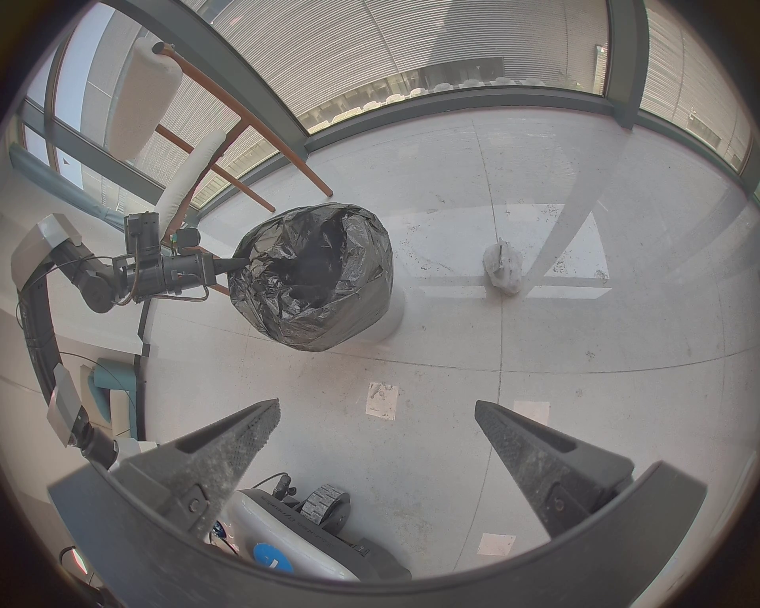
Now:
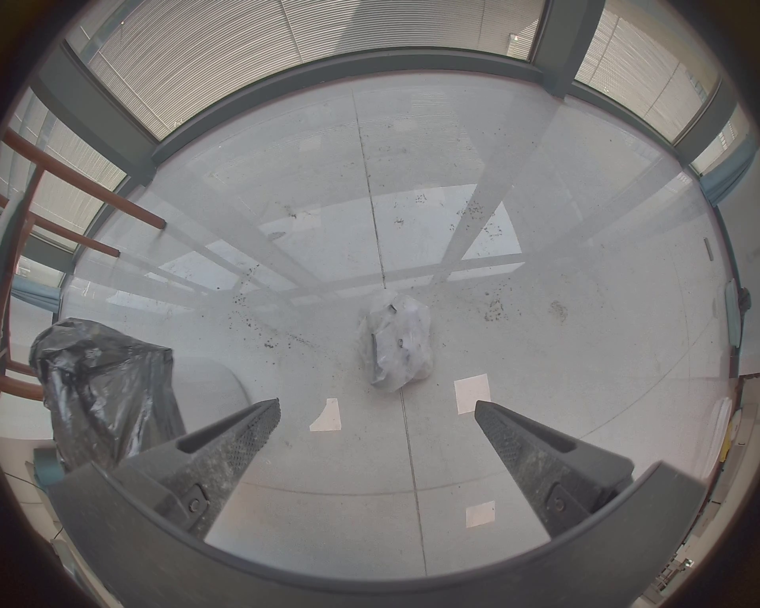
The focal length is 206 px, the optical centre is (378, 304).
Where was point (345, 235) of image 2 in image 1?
[476, 216]
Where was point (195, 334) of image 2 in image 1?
hidden
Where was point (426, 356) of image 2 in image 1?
[519, 276]
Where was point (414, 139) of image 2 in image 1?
[517, 164]
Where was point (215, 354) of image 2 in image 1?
hidden
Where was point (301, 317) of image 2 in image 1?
[447, 255]
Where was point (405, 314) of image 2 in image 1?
[511, 250]
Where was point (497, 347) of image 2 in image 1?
[559, 287]
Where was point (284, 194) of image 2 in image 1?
[435, 188]
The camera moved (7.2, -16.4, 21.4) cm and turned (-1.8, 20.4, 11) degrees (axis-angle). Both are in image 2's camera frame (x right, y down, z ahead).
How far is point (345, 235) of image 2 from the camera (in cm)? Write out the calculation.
In image 1: (476, 216)
Lens distortion: too large to triangulate
Depth ≈ 29.0 cm
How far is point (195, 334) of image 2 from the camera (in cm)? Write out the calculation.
In image 1: hidden, so can't triangulate
Depth ≈ 28.9 cm
